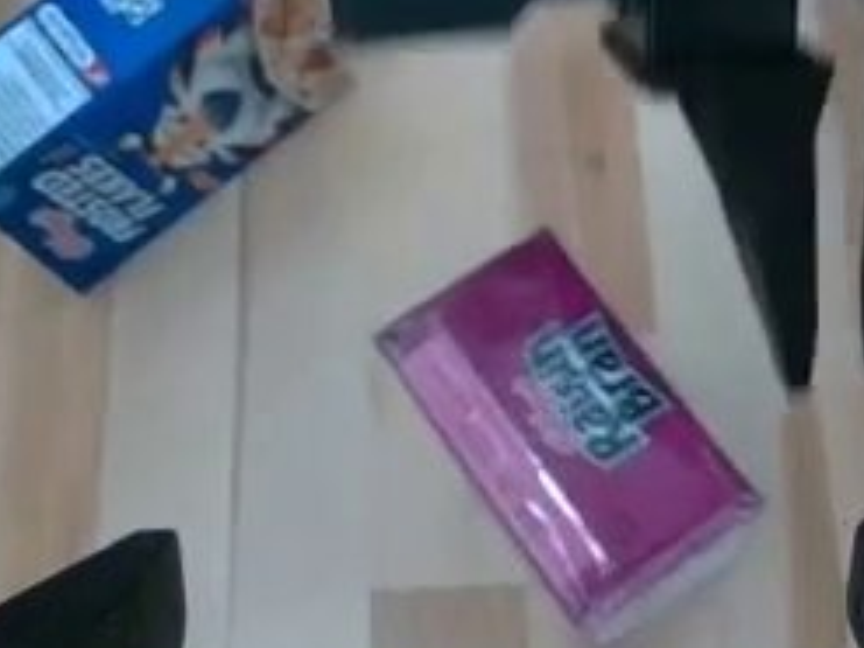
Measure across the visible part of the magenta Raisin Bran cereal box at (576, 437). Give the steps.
Physical size: about 4.0 cm
Edges: (488, 501), (658, 378)
Apparent size = sqrt((658 - 488)^2 + (501 - 378)^2) = 210 px
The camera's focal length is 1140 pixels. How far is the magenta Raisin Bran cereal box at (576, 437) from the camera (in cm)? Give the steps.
Depth = focal length * physical size / apparent size = 1140 * 4.0 / 210 = 21.7 cm
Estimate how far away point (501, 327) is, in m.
0.22
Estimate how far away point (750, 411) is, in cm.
33.4
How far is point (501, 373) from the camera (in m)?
0.22
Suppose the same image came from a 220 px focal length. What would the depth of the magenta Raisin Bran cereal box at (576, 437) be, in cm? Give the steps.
Depth = focal length * physical size / apparent size = 220 * 4.0 / 210 = 4.2 cm
